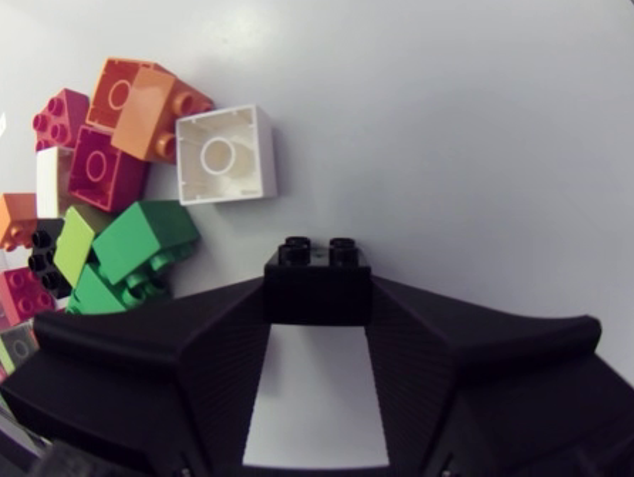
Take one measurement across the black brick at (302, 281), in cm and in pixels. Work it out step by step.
Real span: about 3.3 cm
Edge pixels: (263, 281), (371, 281)
Span in the image = 371 - 263 = 108 px
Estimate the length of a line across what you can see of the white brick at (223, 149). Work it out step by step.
Real span: about 3.2 cm
Edge pixels: (219, 110), (229, 200)
Span in the image = sqrt((229 - 219)^2 + (200 - 110)^2) = 91 px
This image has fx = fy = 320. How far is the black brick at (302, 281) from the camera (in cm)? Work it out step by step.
Distance = focal length * real span / span in the image = 320 * 3.3 / 108 = 9.8 cm
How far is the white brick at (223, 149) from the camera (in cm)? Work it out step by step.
Distance = focal length * real span / span in the image = 320 * 3.2 / 91 = 11.3 cm
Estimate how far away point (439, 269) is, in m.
0.12
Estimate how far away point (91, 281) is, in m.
0.10
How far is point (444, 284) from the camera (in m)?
0.12
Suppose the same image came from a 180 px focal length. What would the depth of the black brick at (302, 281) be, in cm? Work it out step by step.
Distance = focal length * real span / span in the image = 180 * 3.3 / 108 = 5.5 cm
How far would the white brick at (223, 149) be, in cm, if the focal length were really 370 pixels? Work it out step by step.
Distance = focal length * real span / span in the image = 370 * 3.2 / 91 = 13.0 cm
